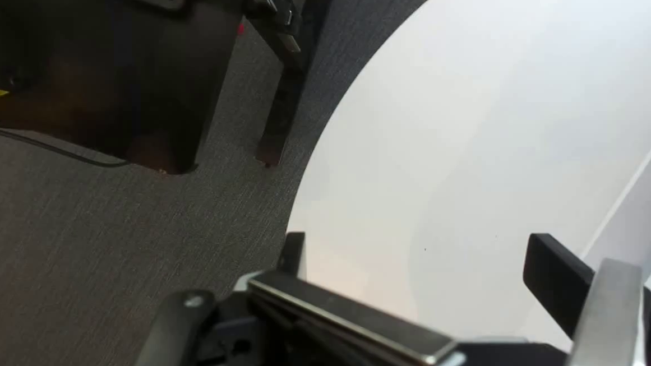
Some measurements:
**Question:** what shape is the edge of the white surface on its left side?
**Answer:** Curved, like a circular arc

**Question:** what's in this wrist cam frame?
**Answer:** A gripper's dark and silver fingers are at the bottom edge, over a white surface with a curved edge, with dark carpet and some black equipment to the left.

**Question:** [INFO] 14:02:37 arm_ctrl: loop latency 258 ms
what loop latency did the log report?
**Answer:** The log reported a loop latency of 258 ms.

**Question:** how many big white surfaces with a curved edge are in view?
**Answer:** There is one.

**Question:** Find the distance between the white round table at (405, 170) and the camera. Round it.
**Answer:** 46 cm

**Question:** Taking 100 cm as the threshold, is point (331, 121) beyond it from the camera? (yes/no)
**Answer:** no

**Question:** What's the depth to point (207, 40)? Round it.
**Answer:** 38 cm

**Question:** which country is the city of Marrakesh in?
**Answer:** Marrakesh is in Morocco.

